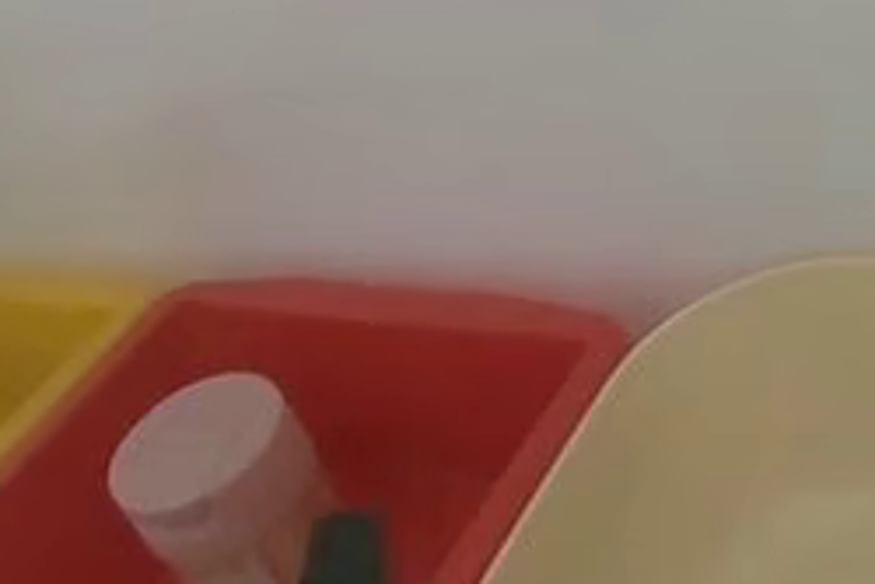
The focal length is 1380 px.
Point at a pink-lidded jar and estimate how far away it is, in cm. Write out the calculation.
Position in the image: (222, 484)
Edge pixels: (168, 562), (308, 441)
Apparent span = sqrt((308 - 168)^2 + (562 - 441)^2) = 185 px
Actual span: about 4.7 cm
Distance from the camera = focal length * actual span / apparent span = 1380 * 4.7 / 185 = 35.1 cm
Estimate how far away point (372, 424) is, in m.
0.44
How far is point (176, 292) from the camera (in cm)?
45.5
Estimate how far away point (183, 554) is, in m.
0.35
